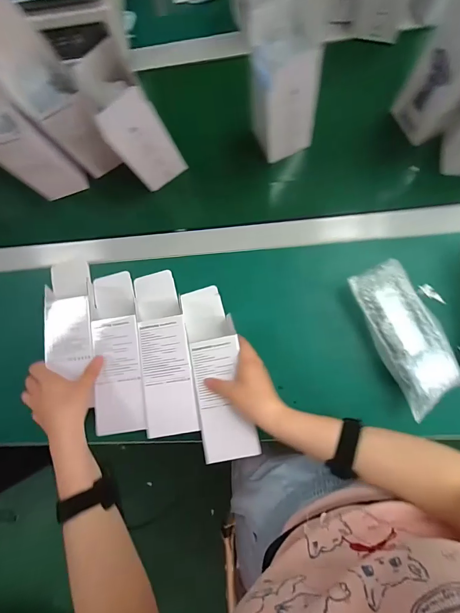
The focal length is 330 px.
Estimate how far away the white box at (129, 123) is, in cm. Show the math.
Edges: (87, 53), (167, 184)
Physical size ≈ 22.0 cm
Size in pixels = √((167 − 87)² + (184 − 53)²) = 153 px
Depth = focal length × physical size / size in pixels = 330 × 22.0 / 153 = 47.5 cm
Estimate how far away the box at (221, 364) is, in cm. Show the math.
Edges: (205, 287), (234, 460)
Physical size ≈ 25.3 cm
Size in pixels = √((234 − 205)² + (460 − 287)²) = 175 px
Depth = focal length × physical size / size in pixels = 330 × 25.3 / 175 = 47.7 cm
